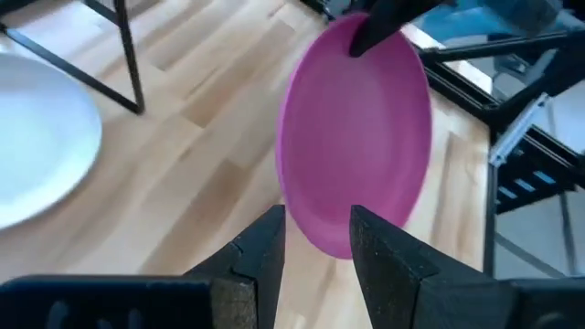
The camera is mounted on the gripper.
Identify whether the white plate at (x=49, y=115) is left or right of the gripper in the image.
Pretty sure it's left.
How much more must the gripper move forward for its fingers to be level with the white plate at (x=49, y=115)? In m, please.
Around 0.227 meters forward.
